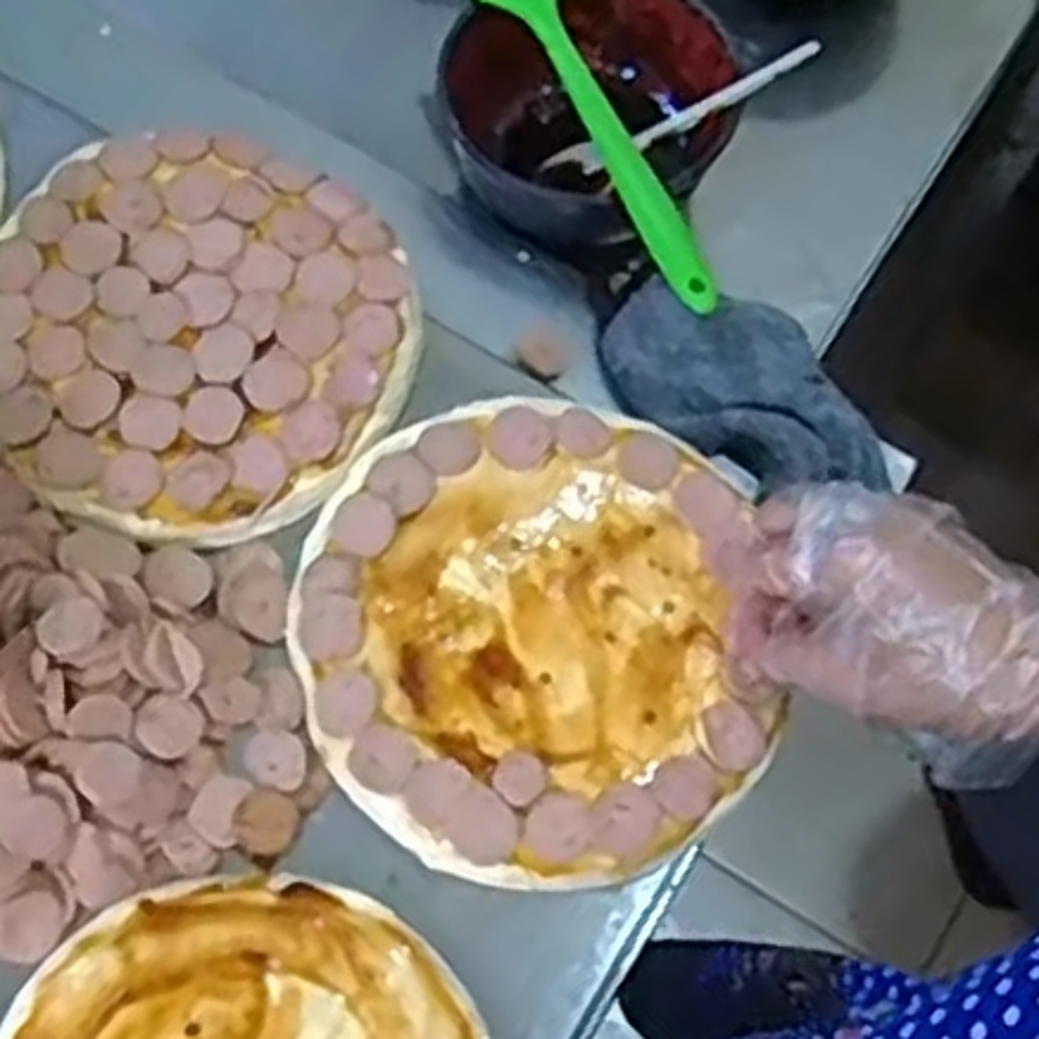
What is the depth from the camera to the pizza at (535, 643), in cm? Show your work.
Opposite edges: (306, 700), (785, 700)
Actual size across the line of sight ≈ 19.3 cm
Size in the image = 785 − 306 = 479 px
Focal length ≈ 1450 px
Distance from the camera = focal length × actual size / size in the image = 1450 × 19.3 / 479 = 58.4 cm
